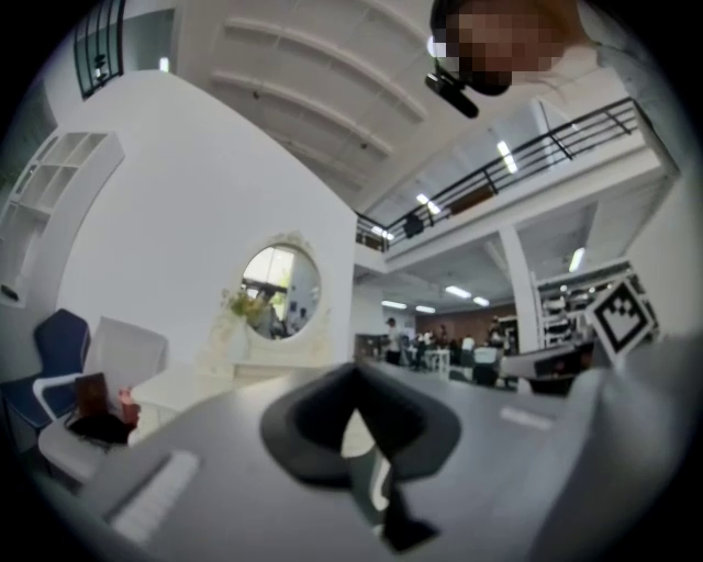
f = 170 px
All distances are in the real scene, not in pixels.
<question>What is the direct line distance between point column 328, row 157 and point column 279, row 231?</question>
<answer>approx. 486.2cm</answer>
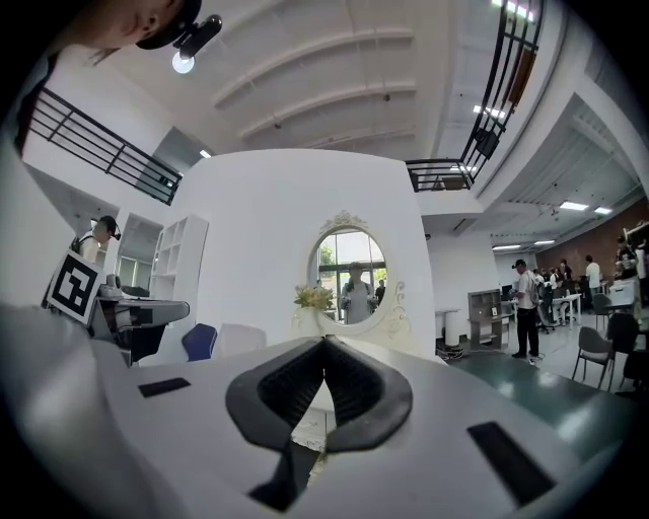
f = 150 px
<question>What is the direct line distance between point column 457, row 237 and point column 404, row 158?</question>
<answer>approx. 340.7cm</answer>
